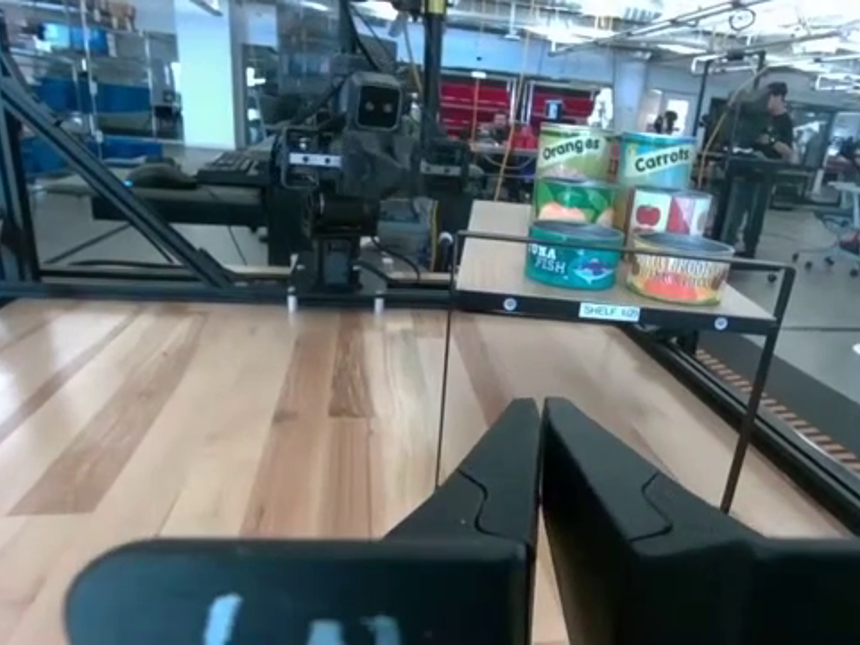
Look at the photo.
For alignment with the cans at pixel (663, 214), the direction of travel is right.
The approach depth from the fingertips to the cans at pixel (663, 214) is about 34.3 cm.
